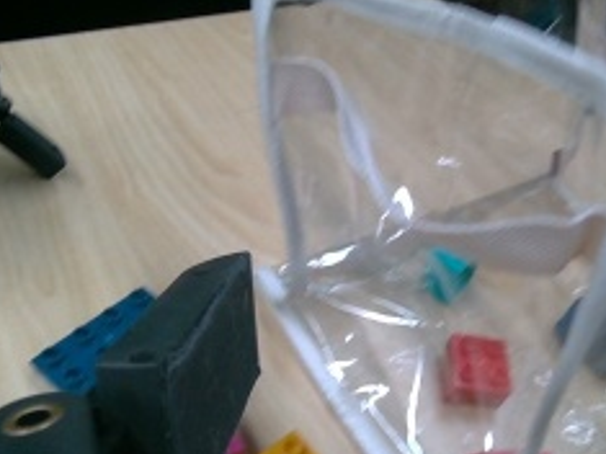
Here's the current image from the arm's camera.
Q1. How much greater is the camera distance to the teal brick at <444, 274> than to the point at <161, 349>?
A. 53.5 centimeters
B. 113.1 centimeters
C. 25.3 centimeters
A1. C

Q2. How much greater is the camera distance to the point at <228, 1> than to the point at <514, 416>?
A. 14.0 centimeters
B. 124.4 centimeters
C. 60.1 centimeters
D. 29.0 centimeters
A2. B

Q3. How much greater is the camera distance to the red brick at <478, 367> than to the point at <65, 419>?
A. 63.7 centimeters
B. 43.8 centimeters
C. 20.7 centimeters
D. 30.1 centimeters
A3. C

Q4. How much greater is the camera distance to the point at <34, 220> than to the point at <434, 233>?
A. 3.9 centimeters
B. 8.6 centimeters
C. 18.8 centimeters
D. 1.8 centimeters
A4. C

Q5. From the camera's point of view, is the point at <274, 393> more than 20 centimeters away?
A. Yes
B. No
A5. A

Q6. If you measured straight from the red brick at <478, 367> to the point at <514, 416> with a ruler, what would you get?
A. 8.2 centimeters
B. 5.4 centimeters
C. 3.6 centimeters
D. 2.4 centimeters
A6. C

